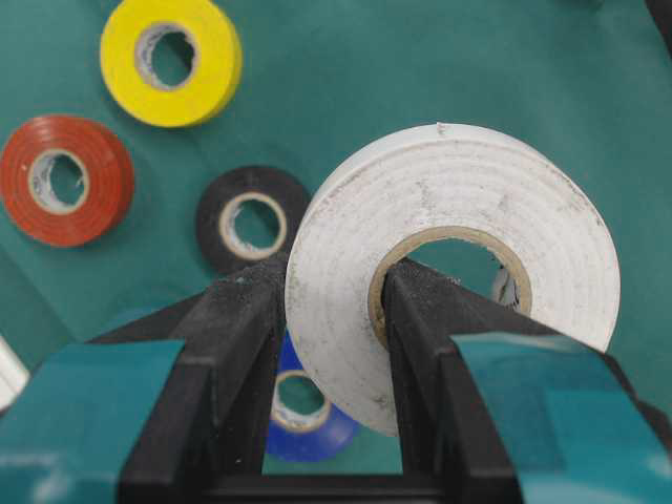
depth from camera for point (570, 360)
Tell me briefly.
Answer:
Around 8.9 centimeters.
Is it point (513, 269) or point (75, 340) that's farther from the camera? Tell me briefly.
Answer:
Probably point (75, 340).
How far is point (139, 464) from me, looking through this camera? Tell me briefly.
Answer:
Depth: 7.0 centimeters.
